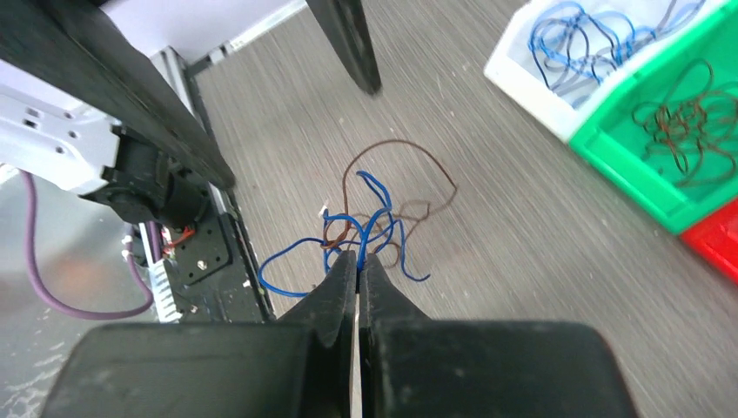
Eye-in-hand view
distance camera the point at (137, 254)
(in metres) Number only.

0.50

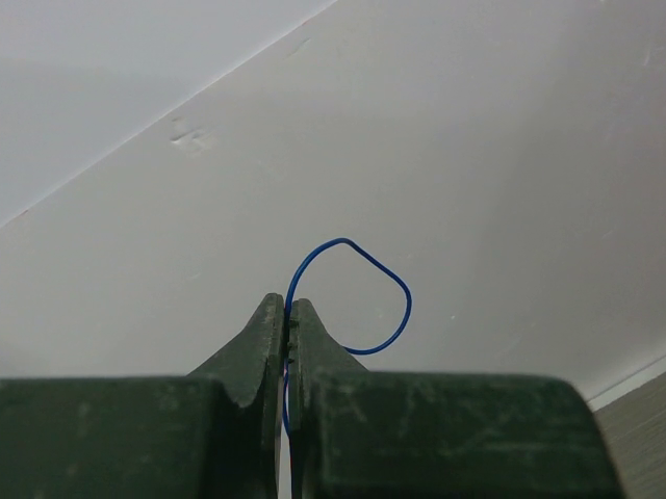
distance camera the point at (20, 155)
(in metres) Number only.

0.36

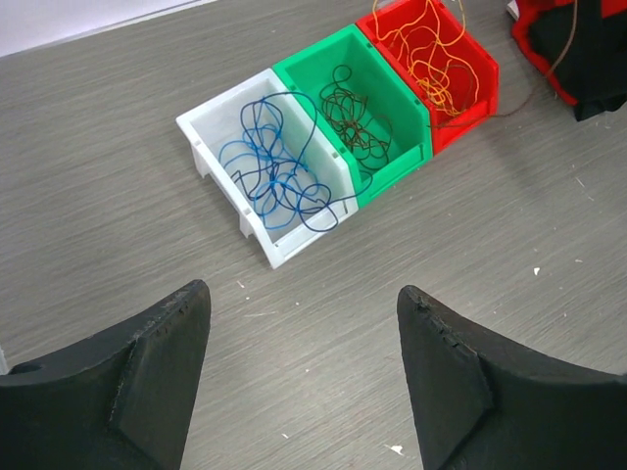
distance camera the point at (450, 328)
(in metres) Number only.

0.10

